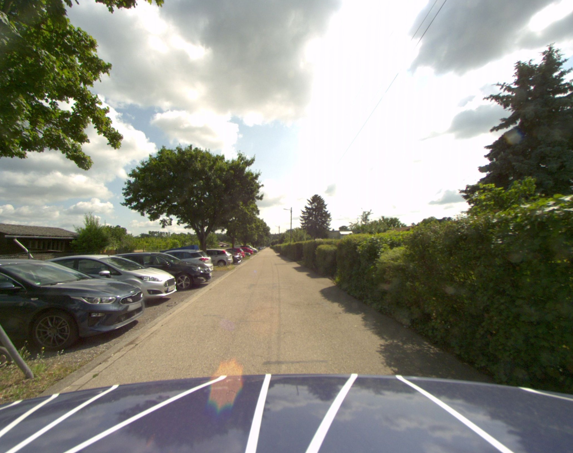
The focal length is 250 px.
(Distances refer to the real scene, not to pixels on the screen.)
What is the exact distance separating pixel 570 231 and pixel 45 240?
17334 millimetres

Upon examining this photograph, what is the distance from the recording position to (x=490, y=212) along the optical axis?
4.36 metres

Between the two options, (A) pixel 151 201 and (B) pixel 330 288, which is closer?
(B) pixel 330 288

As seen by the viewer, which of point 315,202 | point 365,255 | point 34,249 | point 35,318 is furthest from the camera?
point 315,202

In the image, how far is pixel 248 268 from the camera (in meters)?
18.3

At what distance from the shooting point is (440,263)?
3555mm

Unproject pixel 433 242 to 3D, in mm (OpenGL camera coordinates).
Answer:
(2124, -248, -3886)

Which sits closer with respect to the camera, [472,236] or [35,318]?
[472,236]

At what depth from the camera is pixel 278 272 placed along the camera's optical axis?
48.8ft

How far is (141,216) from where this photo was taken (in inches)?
598

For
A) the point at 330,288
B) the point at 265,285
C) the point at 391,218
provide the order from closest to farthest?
1. the point at 330,288
2. the point at 265,285
3. the point at 391,218

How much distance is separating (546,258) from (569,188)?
21103 mm

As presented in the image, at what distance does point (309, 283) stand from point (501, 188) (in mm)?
15478

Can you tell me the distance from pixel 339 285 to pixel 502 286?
656 cm

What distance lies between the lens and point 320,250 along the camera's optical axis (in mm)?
12867

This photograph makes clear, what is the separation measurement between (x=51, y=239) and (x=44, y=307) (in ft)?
40.2

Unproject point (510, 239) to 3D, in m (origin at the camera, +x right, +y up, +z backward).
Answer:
(2.31, -0.15, -2.81)

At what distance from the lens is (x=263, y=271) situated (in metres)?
15.7

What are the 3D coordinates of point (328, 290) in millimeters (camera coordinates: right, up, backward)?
(1432, -2248, -8938)

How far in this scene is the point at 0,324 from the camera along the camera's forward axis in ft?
11.1

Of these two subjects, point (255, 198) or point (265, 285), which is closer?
point (265, 285)

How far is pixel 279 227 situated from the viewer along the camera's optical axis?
77.4 m

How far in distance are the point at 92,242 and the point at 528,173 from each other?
2494 cm
